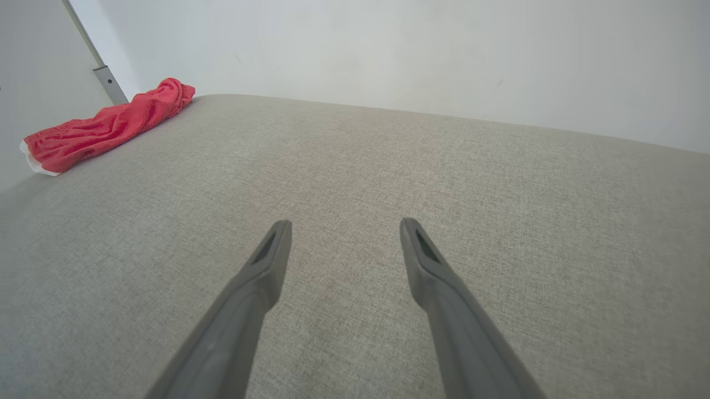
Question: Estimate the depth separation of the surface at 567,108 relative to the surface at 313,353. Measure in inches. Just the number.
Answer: 10.5

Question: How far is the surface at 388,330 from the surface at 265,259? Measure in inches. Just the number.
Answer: 3.1

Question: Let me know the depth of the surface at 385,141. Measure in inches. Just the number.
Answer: 10.9

